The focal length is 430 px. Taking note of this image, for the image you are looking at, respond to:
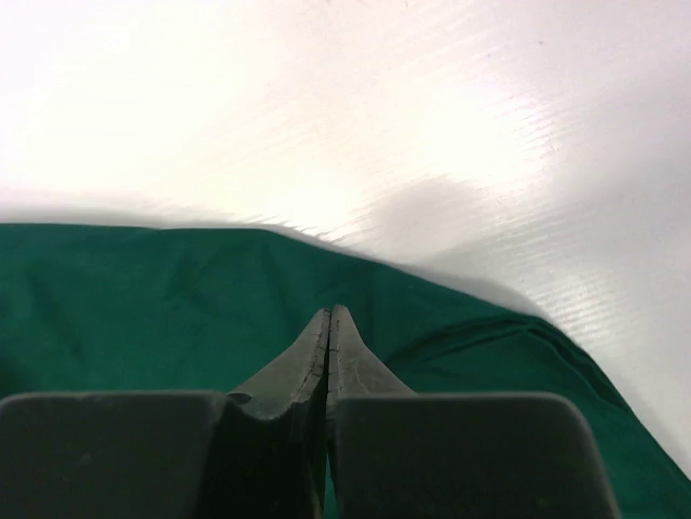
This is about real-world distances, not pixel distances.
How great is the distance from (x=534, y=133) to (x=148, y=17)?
0.203 m

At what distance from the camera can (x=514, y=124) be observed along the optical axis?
7.53 inches

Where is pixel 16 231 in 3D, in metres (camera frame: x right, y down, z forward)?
(-0.194, -0.018, 0.248)

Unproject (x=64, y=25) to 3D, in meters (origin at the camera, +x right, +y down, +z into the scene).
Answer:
(-0.156, -0.130, 0.232)

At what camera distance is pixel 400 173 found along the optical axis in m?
0.204

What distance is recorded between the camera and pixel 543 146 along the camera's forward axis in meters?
0.190

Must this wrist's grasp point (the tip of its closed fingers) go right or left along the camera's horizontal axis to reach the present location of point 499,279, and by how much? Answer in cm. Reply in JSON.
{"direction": "right", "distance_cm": 7.7}

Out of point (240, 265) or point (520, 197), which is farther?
point (240, 265)

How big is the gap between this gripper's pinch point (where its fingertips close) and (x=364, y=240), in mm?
71

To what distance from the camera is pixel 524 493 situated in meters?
0.029

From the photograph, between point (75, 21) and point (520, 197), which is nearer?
point (520, 197)

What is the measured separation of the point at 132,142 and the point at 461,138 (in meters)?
0.175

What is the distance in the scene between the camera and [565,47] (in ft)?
0.600

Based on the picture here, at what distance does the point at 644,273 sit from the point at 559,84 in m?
0.091

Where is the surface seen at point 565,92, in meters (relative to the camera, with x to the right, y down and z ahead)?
(0.095, -0.075, 0.185)

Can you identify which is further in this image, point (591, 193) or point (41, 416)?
point (591, 193)

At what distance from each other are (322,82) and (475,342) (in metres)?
0.144

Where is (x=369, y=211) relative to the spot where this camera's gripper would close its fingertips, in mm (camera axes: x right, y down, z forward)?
(16, -44, 61)

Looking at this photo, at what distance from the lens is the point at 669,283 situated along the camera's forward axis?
0.611ft

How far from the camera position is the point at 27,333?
0.833 ft

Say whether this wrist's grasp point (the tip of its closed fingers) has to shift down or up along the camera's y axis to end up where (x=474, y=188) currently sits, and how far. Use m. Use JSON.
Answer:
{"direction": "up", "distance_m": 0.054}

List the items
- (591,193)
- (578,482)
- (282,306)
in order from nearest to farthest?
(578,482), (591,193), (282,306)

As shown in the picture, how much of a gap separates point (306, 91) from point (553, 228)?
0.440ft

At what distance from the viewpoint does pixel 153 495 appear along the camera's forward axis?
0.096 feet

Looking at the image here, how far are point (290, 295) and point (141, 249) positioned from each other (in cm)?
8.7

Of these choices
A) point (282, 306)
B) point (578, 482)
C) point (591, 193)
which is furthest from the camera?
point (282, 306)

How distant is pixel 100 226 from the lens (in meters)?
0.240
